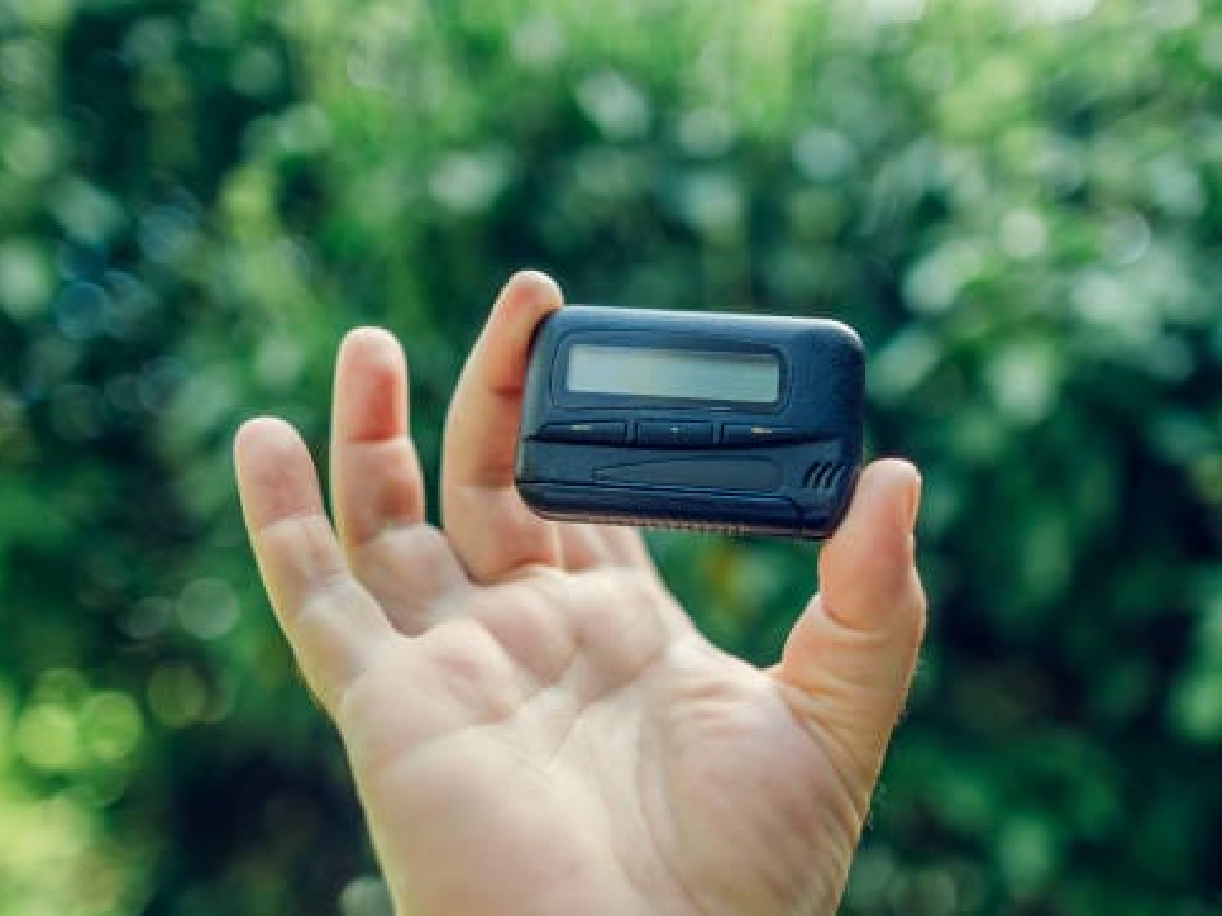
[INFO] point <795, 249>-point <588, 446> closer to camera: point <588, 446>
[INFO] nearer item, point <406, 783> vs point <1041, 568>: point <406, 783>
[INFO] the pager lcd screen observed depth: 42.8 cm
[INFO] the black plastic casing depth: 42.7 cm
